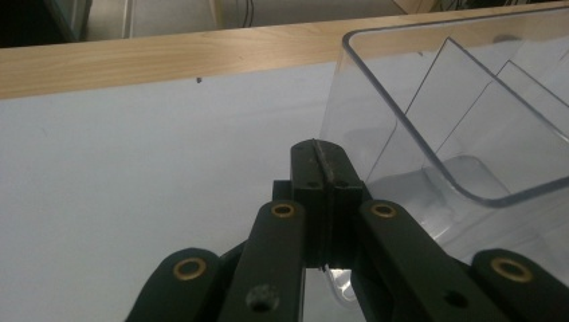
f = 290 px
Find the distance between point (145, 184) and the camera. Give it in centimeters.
16.7 cm

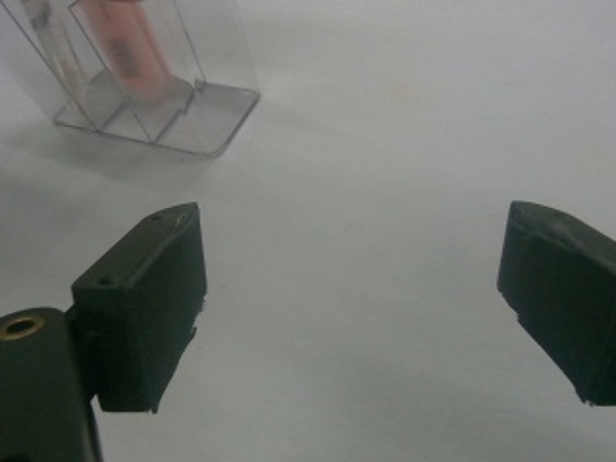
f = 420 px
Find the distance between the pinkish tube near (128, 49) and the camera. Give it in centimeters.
18.4 cm

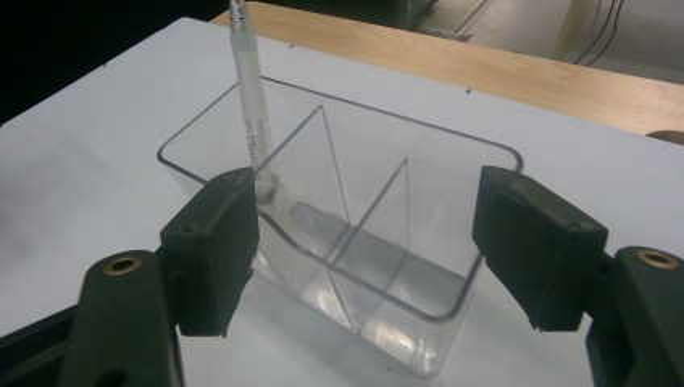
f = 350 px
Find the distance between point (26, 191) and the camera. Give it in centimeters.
29.9 cm

